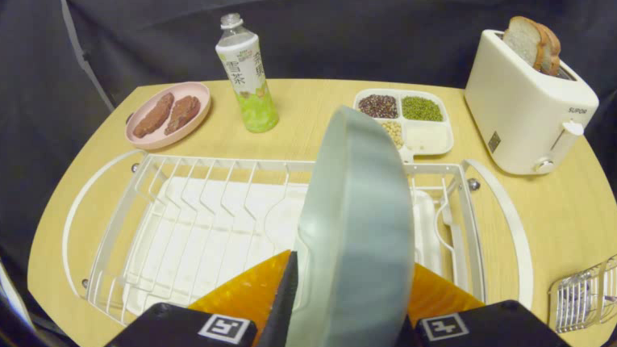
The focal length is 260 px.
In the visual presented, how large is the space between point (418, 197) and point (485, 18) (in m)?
0.48

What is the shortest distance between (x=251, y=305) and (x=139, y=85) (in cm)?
90.8

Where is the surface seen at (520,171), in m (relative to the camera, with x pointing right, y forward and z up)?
(0.314, 0.293, -0.005)

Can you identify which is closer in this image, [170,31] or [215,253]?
[215,253]

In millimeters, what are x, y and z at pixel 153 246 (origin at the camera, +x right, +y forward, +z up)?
(-221, 306, -122)

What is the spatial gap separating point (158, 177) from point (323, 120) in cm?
30.6

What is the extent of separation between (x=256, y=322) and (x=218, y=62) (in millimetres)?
686

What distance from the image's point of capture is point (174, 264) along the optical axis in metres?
0.29

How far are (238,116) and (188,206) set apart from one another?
23.9cm

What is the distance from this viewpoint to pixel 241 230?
12.38 inches

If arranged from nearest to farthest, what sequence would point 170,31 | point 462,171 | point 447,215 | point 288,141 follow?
point 462,171 → point 447,215 → point 288,141 → point 170,31

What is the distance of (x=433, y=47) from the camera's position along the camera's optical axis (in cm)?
46.0

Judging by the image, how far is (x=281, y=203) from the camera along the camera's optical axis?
332 millimetres

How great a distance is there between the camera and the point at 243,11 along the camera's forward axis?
46.6 cm

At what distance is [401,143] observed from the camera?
0.38 m

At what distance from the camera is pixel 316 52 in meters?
0.54

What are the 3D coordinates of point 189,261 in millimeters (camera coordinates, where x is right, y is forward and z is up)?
(-154, 292, -131)

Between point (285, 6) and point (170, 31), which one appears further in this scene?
point (170, 31)

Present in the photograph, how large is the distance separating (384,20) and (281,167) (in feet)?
1.38

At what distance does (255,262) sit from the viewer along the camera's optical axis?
0.938 ft

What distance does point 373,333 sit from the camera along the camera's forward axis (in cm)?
6.9

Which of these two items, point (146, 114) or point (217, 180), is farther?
point (146, 114)

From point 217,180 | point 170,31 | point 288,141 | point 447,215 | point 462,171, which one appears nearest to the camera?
point 462,171
